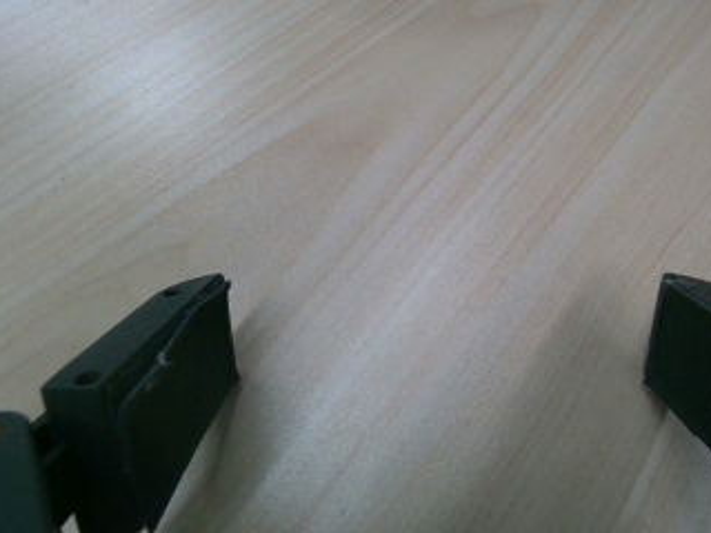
Comparing how far the point at (685, 72) and the point at (678, 238) are from the camera, the farther is the point at (685, 72).
Between the point at (605, 280) and the point at (432, 94), the one more in the foreground is the point at (605, 280).
The point at (278, 434) is at a depth of 10.6cm.
From the lens, the point at (423, 74) is about 14.5cm away.
